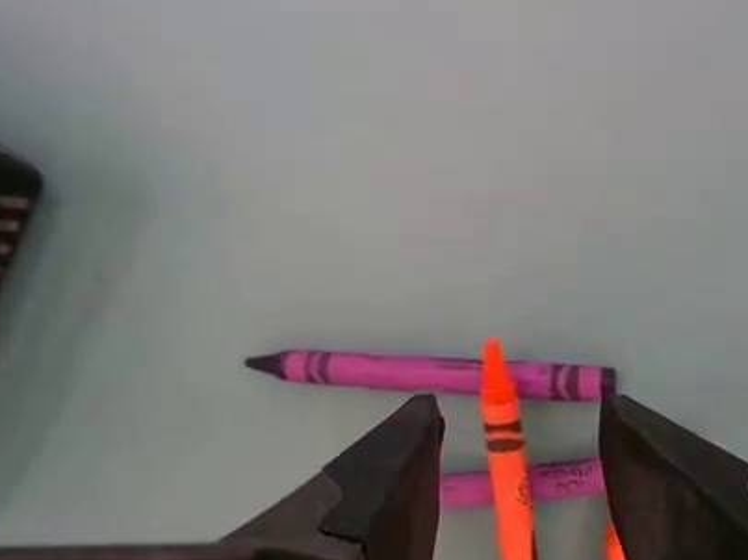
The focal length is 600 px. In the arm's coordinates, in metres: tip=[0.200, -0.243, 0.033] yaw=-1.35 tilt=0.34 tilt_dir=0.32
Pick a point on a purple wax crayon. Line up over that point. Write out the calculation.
Purple wax crayon: at (567, 479)
Going straight down, the gripper lands at: (512, 402)
Gap right in the picture ~ 0.012 m
Gap up in the picture ~ -0.018 m
Picture right, in the arm's axes = (cos(yaw), sin(yaw)) = (cos(-1.35), sin(-1.35)) = (0.219, -0.976)
Picture up, in the arm's axes = (-sin(yaw), cos(yaw)) = (0.976, 0.219)
Move = gap right * picture right + gap up * picture up = 0.012 * (0.219, -0.976) + (-0.018) * (0.976, 0.219) = (-0.015, -0.016) m
Target = tip + move = (0.200, -0.243) + (-0.015, -0.016) = (0.185, -0.259) m
Length of the move = sqrt((-0.015)**2 + (-0.016)**2) = 0.022 m
Already lined up (within 0.02 m)? 0.022 >= 0.02, so no
